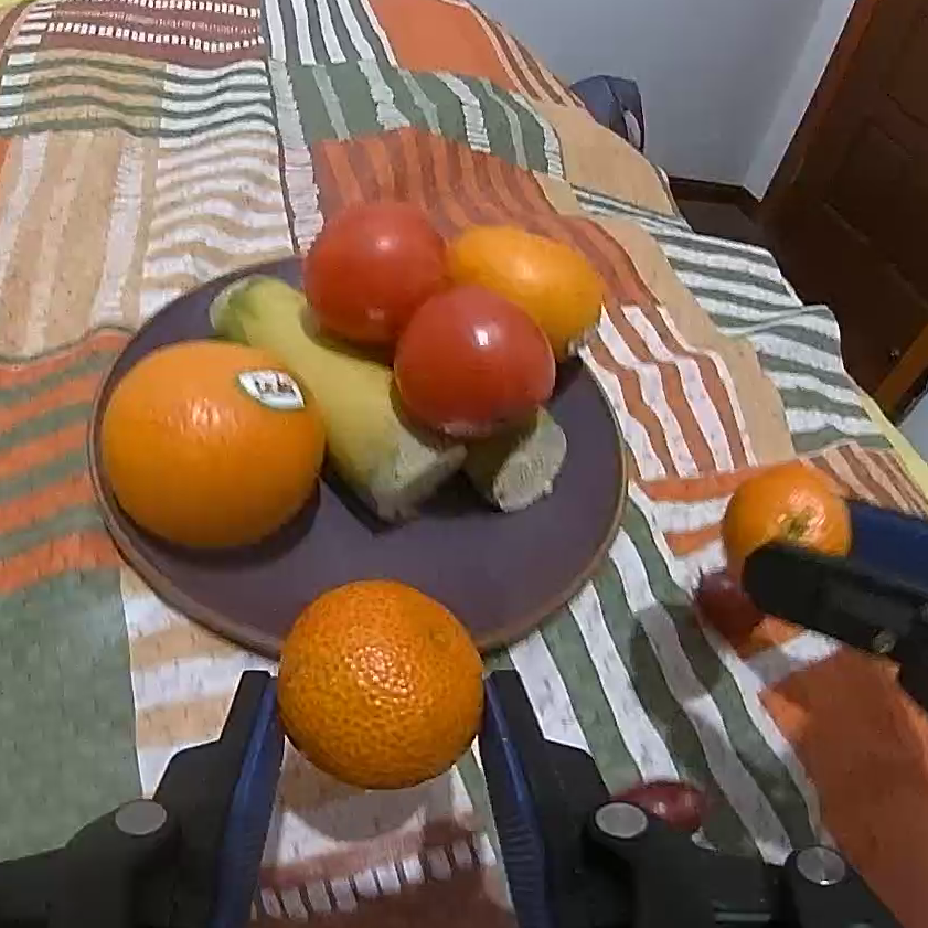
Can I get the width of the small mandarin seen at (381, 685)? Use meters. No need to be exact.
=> 0.03
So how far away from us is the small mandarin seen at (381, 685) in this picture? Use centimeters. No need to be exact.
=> 10
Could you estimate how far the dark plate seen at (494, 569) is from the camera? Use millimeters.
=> 217
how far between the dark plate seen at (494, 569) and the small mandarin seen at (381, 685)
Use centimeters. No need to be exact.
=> 12
